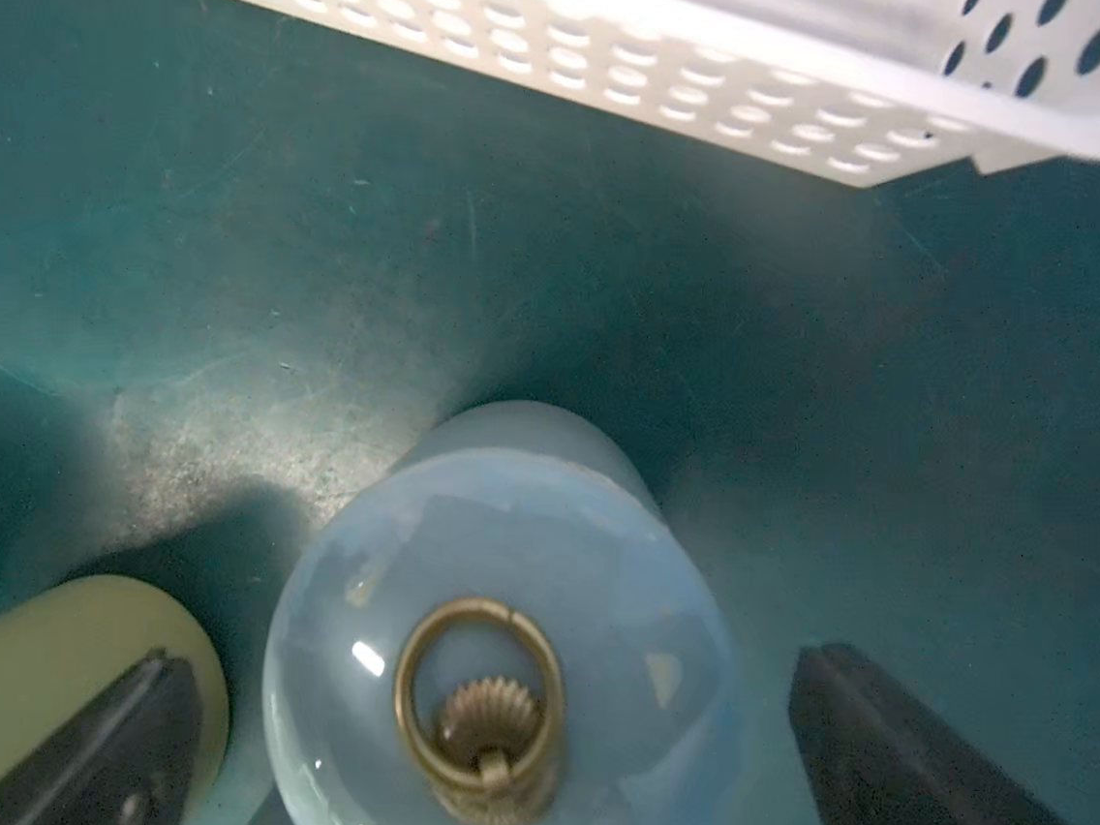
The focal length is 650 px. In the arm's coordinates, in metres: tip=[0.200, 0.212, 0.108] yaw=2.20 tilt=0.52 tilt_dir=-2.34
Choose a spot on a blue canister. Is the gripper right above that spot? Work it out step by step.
Blue canister: at (489, 544)
Going straight down, the gripper lands at: (489, 698)
Error right in the picture ≈ -0.001 m
Error up in the picture ≈ 0.019 m
Picture right, in the arm's axes = (cos(yaw), sin(yaw)) = (cos(2.20), sin(2.20)) = (-0.589, 0.808)
Picture up, in the arm's axes = (-sin(yaw), cos(yaw)) = (-0.808, -0.589)
Move = error right × picture right + error up × picture up = -0.001 × (-0.589, 0.808) + 0.019 × (-0.808, -0.589) = (-0.015, -0.012) m
New position = tip + move = (0.200, 0.212) + (-0.015, -0.012) = (0.185, 0.200) m
Distance to move = √((-0.015)² + (-0.012)²) = 0.019 m
Lined up (within 0.02 m)? 0.019 < 0.02, so yes
